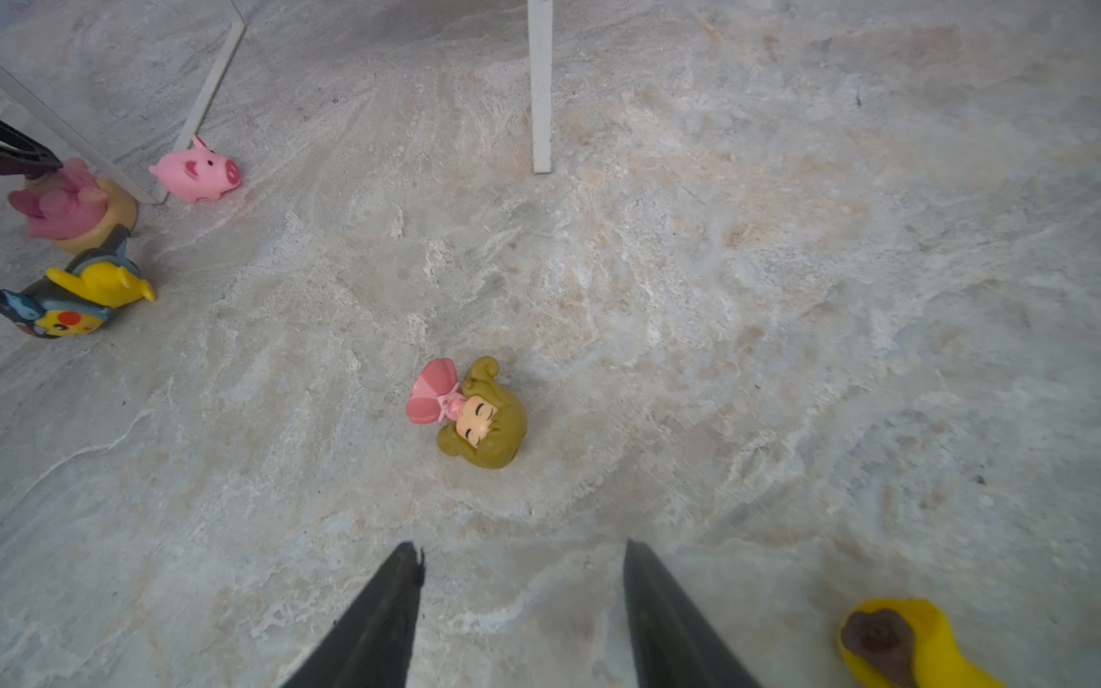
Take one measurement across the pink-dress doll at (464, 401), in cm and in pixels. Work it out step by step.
True span ≈ 5.5 cm
Edge pixels: (427, 365), (516, 452)
Span in the image = √((516 − 427)² + (452 − 365)²) = 124 px
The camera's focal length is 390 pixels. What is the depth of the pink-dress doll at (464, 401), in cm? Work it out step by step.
Distance from the camera = focal length × true span ÷ span in the image = 390 × 5.5 ÷ 124 = 17.3 cm
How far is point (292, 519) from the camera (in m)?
0.19
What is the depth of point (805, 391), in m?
0.20
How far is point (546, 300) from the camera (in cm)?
22.8
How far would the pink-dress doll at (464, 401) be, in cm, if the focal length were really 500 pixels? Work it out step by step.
Distance from the camera = focal length × true span ÷ span in the image = 500 × 5.5 ÷ 124 = 22.2 cm
